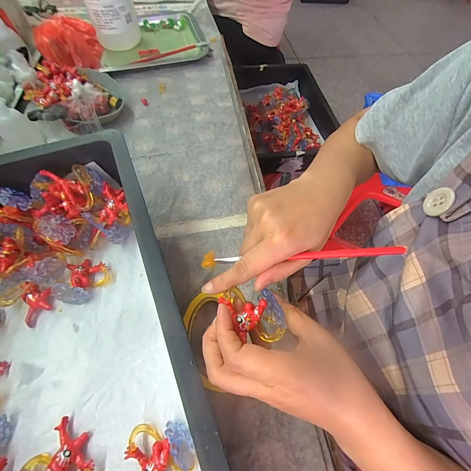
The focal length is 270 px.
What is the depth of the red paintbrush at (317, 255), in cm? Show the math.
Edges: (202, 261), (405, 248)
Real size parallel to the image plane ≈ 16.6 cm
Size in pixels = √((405 − 202)² + (261 − 248)²) = 203 px
Distance from the camera = focal length × real size ÷ size in pixels = 270 × 16.6 ÷ 203 = 22.1 cm
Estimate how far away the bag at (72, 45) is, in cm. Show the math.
Edges: (35, 45), (101, 45)
Real size parallel to the image plane ≈ 12.5 cm
Size in pixels = 101 − 35 = 66 px
Distance from the camera = focal length × real size ÷ size in pixels = 270 × 12.5 ÷ 66 = 51.1 cm
